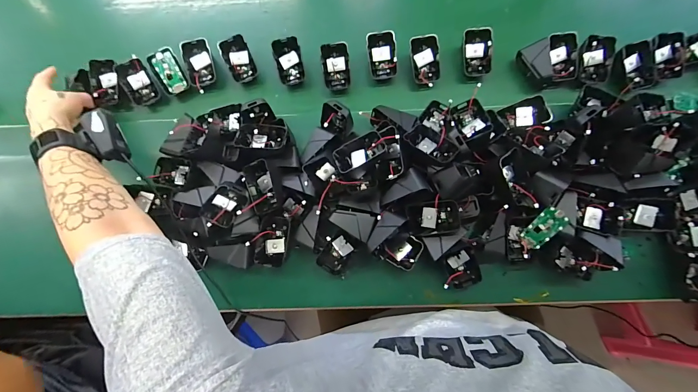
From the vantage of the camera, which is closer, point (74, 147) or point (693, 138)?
point (74, 147)

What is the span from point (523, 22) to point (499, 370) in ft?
2.110

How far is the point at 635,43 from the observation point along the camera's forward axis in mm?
485

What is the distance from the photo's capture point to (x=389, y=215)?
0.418 metres

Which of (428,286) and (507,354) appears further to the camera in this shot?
(428,286)

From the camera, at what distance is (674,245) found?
44.2cm

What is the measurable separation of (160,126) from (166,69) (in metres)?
0.100

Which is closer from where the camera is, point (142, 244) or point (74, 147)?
point (142, 244)

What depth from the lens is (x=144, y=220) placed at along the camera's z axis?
331 mm

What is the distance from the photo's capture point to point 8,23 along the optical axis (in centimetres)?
118.8

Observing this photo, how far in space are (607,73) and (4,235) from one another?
3.296 feet

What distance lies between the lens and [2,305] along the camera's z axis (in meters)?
0.520

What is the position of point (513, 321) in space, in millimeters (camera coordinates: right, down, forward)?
(245, 186, 467)

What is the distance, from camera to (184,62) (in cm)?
50.5

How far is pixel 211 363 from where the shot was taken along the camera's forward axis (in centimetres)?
21.3

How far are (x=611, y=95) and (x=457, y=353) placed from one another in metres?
0.425

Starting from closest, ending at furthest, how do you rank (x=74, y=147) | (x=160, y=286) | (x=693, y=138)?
(x=160, y=286), (x=74, y=147), (x=693, y=138)

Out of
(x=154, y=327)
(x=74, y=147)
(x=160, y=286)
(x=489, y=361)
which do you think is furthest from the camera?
(x=74, y=147)

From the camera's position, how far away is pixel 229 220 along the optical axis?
43.6 cm

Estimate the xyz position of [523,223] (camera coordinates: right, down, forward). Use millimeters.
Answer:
(244, 38, 439)

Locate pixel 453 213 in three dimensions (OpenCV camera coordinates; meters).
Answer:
(0.141, 0.024, 0.425)

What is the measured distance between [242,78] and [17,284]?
0.516 meters

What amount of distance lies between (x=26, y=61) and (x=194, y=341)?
1649 millimetres
